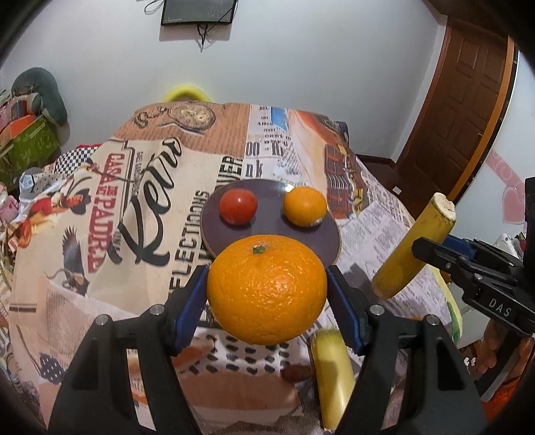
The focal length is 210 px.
In a horizontally flipped copy of this image, which side of the red tomato at (238, 206) would the corn cob be on, right or left?
left

Seen from the camera, does reaching the red tomato at (238, 206) from its left put the hand between the corn cob and the red tomato at (238, 206)?
no

Pulled directly away from the camera, would the small orange at (305, 206) lead the way ahead of the corn cob?
yes

Would the small orange at (305, 206) take up less of the picture if it were relocated to the yellow fruit at (333, 371)'s position?
no

